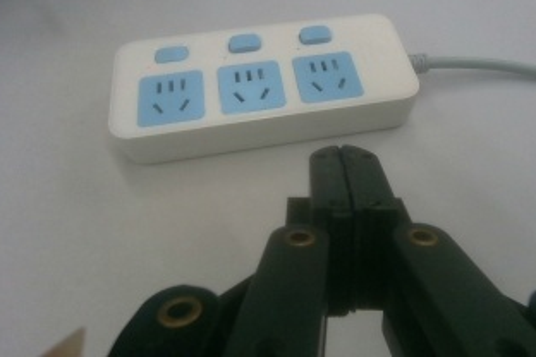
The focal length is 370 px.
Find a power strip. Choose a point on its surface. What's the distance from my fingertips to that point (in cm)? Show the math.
Where the fingertips would meet: at (336, 172), depth ≈ 11.2 cm
Power strip: at (222, 91), depth ≈ 19.9 cm
Forward = object depth - fingertip depth = 19.9 - 11.2 = 8.7 cm
Right of the fingertips ≈ -5.4 cm
Down from the fingertips ≈ -3.8 cm
Total distance = √(forward² + right² + down²) = √(8.7² + (-5.4)² + (-3.8)²) = 10.9 cm
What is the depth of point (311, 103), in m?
0.197
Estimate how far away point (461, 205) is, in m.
0.200
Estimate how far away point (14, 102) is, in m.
0.228
